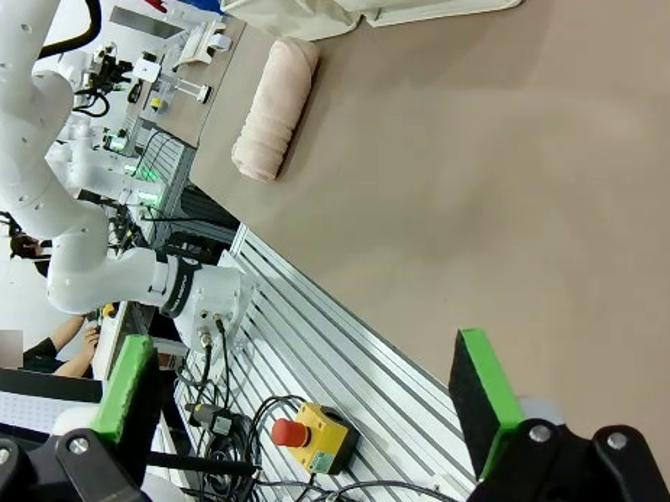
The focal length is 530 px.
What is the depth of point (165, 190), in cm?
205.7
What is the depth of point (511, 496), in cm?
8.0
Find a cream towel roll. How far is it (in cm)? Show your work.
Pixel: (277, 110)
Opposite edges: (249, 177), (301, 42)
Apparent span = √((301 - 249)² + (177 - 42)²) = 145 px
Real span ≈ 21.2 cm
Distance = focal length · real span / apparent span = 530 · 21.2 / 145 = 77.5 cm
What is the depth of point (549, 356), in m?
0.322
